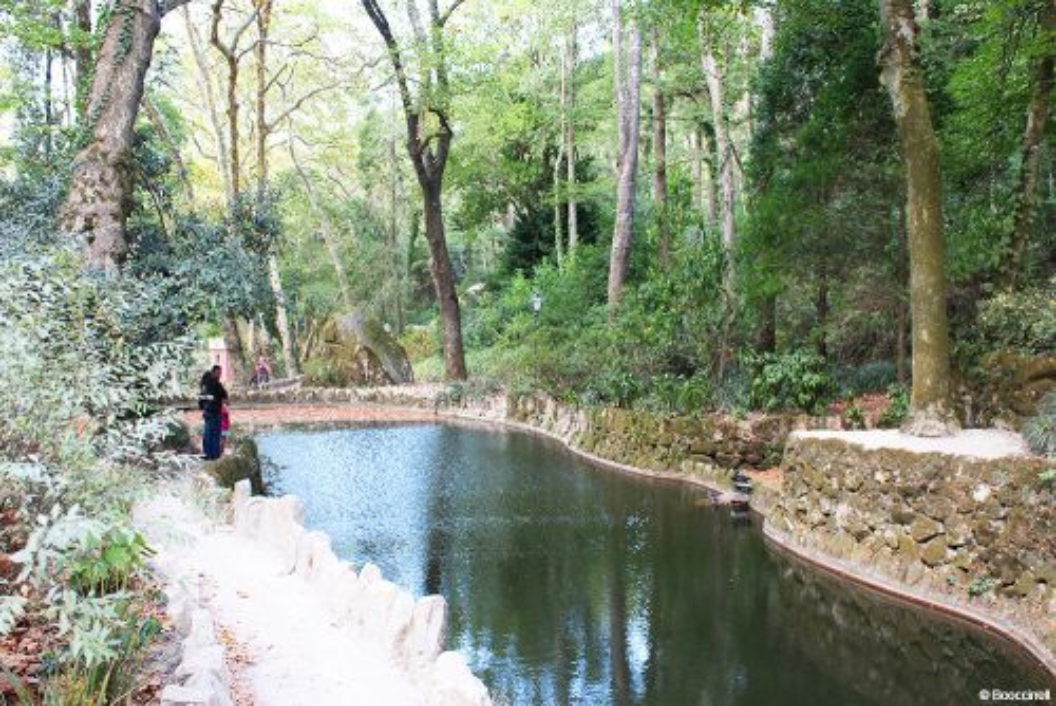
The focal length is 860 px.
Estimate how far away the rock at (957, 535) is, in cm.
714.8
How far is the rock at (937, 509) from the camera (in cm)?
738.7
